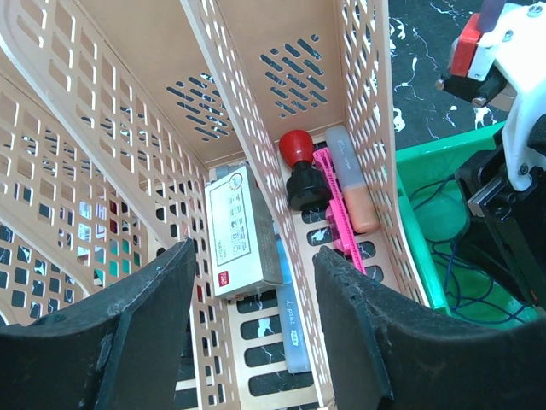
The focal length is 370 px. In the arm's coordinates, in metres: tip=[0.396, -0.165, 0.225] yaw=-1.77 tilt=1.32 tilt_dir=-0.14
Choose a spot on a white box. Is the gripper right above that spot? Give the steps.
White box: at (242, 247)
Where the gripper would land: (299, 310)
Offset right in the image ≈ -0.050 m
Offset up in the image ≈ 0.059 m
Image right, in the arm's axes = (cos(yaw), sin(yaw)) = (cos(-1.77), sin(-1.77)) = (-0.198, -0.980)
Image up, in the arm's axes = (-sin(yaw), cos(yaw)) = (0.980, -0.198)
Move = offset right × image right + offset up × image up = -0.050 × (-0.198, -0.980) + 0.059 × (0.980, -0.198) = (0.068, 0.037) m
New position = tip + move = (0.396, -0.165) + (0.068, 0.037) = (0.464, -0.128) m
Distance to move = √(0.068² + 0.037²) = 0.077 m
Lined up (within 0.02 m)? 0.077 ≥ 0.02, so no
